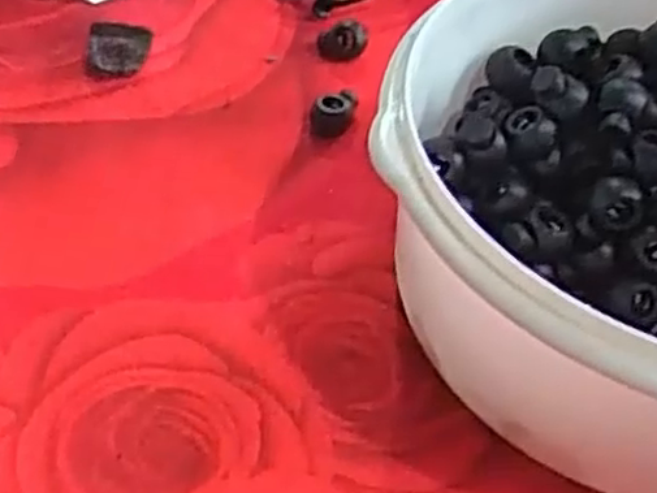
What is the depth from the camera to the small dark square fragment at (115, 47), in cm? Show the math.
Edge pixels: (85, 50), (150, 50)
Real span across the line of sight ≈ 2.5 cm
Apparent span = 150 - 85 = 65 px
Focal length ≈ 920 px
Depth = focal length · real span / apparent span = 920 · 2.5 / 65 = 35.4 cm
